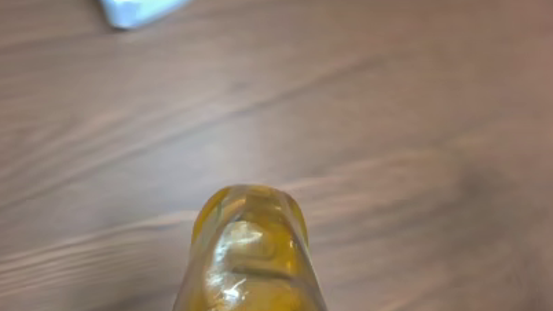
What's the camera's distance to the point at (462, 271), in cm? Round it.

Its depth is about 54 centimeters.

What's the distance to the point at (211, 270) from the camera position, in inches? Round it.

Maybe 4 inches.

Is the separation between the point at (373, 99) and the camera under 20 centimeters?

no

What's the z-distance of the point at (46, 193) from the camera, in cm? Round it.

I'd say 43 centimeters.

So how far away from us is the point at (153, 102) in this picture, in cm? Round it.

Depth: 48 centimeters.

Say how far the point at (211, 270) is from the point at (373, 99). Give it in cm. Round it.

Estimated: 48 centimeters.

